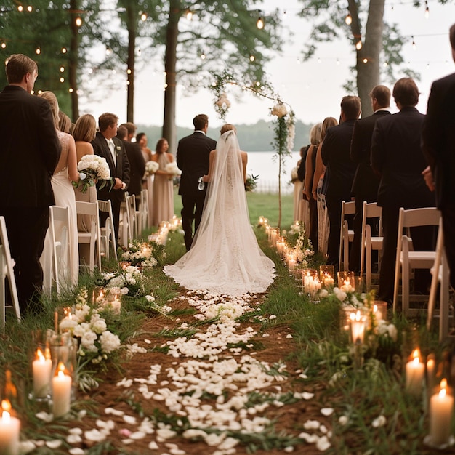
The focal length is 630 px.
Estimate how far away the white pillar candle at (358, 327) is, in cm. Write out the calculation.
Edges: (357, 310), (359, 342)
True span: about 19.0 cm
Apparent span = sqrt((359 - 357)^2 + (342 - 310)^2) = 32 px
Distance = focal length * true span / apparent span = 630 * 19.0 / 32 = 374.1 cm
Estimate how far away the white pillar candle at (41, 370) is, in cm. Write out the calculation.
Edges: (40, 348), (40, 398)
True span: about 25.4 cm
Apparent span = 398 - 348 = 50 px
Distance = focal length * true span / apparent span = 630 * 25.4 / 50 = 320.0 cm
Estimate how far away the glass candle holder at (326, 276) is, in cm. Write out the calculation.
Edges: (326, 265), (326, 288)
True span: about 21.0 cm
Apparent span = 288 - 265 = 23 px
Distance = focal length * true span / apparent span = 630 * 21.0 / 23 = 575.2 cm
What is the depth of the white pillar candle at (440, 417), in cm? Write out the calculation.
Edges: (442, 378), (441, 447)
True span: about 28.2 cm
Apparent span = sqrt((442 - 441)^2 + (447 - 378)^2) = 69 px
Distance = focal length * true span / apparent span = 630 * 28.2 / 69 = 257.5 cm
